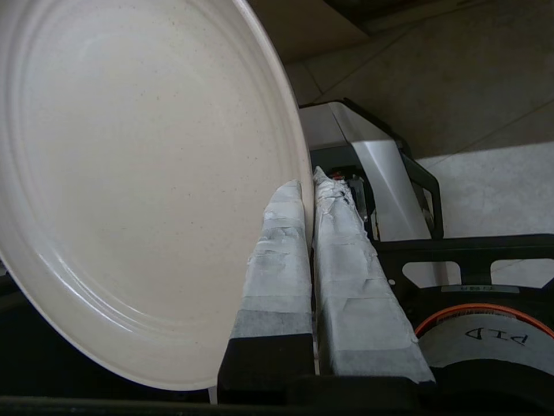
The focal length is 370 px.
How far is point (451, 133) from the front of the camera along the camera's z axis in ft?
3.260

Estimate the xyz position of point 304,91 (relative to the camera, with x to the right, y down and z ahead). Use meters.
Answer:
(0.084, -0.354, 1.118)

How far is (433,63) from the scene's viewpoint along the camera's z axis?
0.962 meters

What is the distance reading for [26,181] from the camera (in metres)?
0.238

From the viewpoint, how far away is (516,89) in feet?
2.965

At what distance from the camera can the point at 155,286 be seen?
22.7 centimetres

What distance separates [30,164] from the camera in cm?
23.5

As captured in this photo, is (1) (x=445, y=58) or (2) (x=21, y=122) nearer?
(2) (x=21, y=122)

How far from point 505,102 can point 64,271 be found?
103.8 cm

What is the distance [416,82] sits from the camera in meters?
0.991

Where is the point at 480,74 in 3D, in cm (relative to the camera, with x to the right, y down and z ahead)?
(51.8, -34.1, 92.5)

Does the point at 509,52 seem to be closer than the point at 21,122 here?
No

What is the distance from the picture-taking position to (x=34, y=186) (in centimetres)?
23.9

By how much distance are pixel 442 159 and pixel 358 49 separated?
0.388 meters

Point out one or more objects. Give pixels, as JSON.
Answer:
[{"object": "dish", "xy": [126, 190]}]

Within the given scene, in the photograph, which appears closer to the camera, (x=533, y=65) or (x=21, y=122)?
(x=21, y=122)

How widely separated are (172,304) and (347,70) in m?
0.986

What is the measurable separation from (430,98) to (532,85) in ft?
0.765
